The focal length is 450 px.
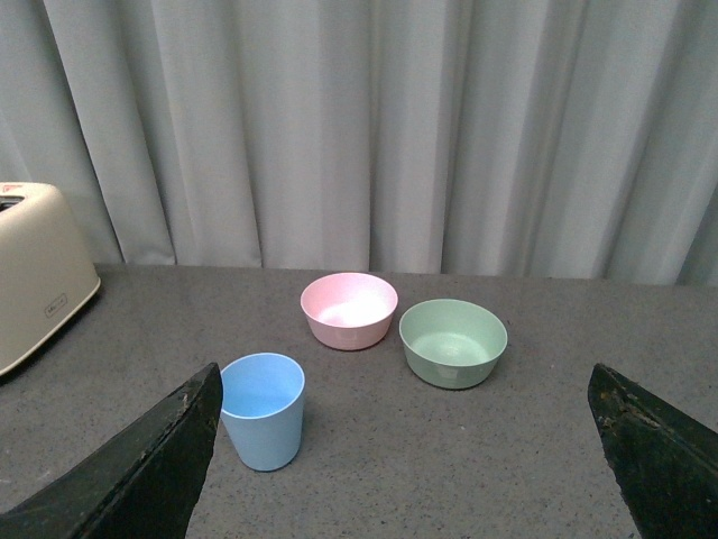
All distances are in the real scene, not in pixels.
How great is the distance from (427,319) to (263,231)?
11.81 inches

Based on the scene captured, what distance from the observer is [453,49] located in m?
0.544

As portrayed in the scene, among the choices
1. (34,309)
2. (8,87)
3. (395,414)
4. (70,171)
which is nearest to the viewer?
(395,414)

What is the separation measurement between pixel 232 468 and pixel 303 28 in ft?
1.589

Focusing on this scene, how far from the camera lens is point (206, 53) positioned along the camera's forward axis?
54.0 cm

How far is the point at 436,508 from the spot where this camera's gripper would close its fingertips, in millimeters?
323

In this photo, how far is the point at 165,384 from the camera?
0.494m

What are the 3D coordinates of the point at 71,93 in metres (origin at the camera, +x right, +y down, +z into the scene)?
(-0.388, -0.244, 0.595)

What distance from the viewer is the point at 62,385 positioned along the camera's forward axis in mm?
494

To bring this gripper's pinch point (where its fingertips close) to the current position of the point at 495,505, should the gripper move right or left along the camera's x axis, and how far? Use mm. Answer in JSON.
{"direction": "right", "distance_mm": 105}

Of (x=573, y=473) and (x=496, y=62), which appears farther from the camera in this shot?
(x=496, y=62)

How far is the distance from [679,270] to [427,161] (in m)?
0.431

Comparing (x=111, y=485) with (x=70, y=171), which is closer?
(x=111, y=485)

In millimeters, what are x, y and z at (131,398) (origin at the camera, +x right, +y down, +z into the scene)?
(-245, 133, 478)

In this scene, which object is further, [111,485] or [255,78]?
[255,78]

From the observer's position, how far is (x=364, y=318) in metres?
0.598

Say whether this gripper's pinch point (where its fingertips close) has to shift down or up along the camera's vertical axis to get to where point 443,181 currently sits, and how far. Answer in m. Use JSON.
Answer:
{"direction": "up", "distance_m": 0.154}

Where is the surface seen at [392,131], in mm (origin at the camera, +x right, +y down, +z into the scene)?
(44, -196, 611)

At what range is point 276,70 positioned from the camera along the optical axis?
56.1 cm

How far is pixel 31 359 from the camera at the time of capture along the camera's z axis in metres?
0.531

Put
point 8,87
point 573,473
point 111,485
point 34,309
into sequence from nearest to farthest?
point 111,485, point 573,473, point 34,309, point 8,87

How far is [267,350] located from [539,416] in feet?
1.024

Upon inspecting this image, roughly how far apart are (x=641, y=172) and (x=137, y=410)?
28.52 inches

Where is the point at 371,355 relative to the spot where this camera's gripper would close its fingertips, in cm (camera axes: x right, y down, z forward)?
(0.7, 7.3, 43.3)

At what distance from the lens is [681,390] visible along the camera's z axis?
19.09 inches

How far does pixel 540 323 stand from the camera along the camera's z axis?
0.589 m

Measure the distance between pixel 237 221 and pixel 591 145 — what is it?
517mm
